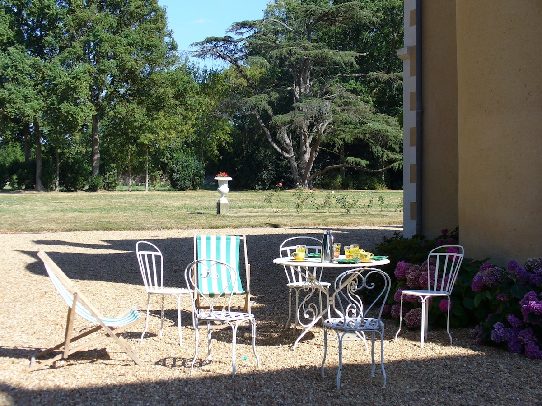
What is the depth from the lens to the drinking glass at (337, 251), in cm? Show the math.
Edges: (337, 242), (337, 258)
Actual size across the line of sight ≈ 13.2 cm
Apparent size = 258 - 242 = 16 px
Focal length ≈ 500 px
Distance from the camera = focal length × actual size / apparent size = 500 × 13.2 / 16 = 412.5 cm
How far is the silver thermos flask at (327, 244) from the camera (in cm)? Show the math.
Edges: (327, 229), (327, 262)
Actual size across the line of sight ≈ 26.3 cm
Apparent size = 262 - 229 = 33 px
Distance from the camera = focal length × actual size / apparent size = 500 × 26.3 / 33 = 398.5 cm
